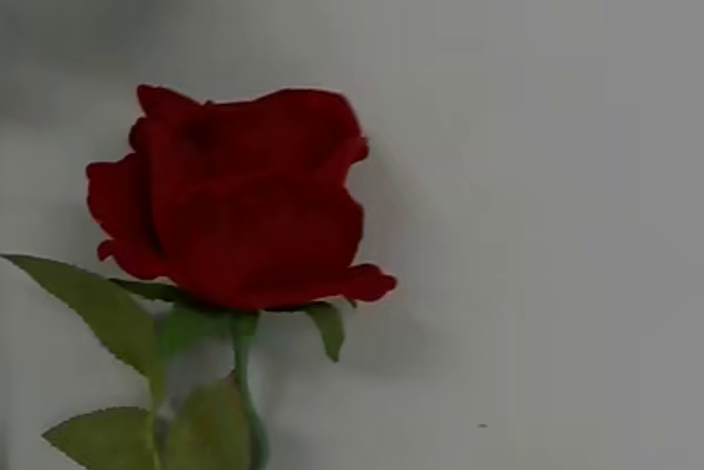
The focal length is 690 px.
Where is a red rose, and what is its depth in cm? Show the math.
Position in the image: (270, 201)
Edges: (240, 308), (244, 101)
Apparent span = sqrt((244 - 240)^2 + (308 - 101)^2) = 207 px
True span: about 6.0 cm
Distance from the camera = focal length * true span / apparent span = 690 * 6.0 / 207 = 20.0 cm
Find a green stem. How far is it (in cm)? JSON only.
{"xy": [243, 330], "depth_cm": 24.3}
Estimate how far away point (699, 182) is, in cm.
21.8
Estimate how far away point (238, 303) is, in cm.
19.7
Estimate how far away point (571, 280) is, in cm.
22.8
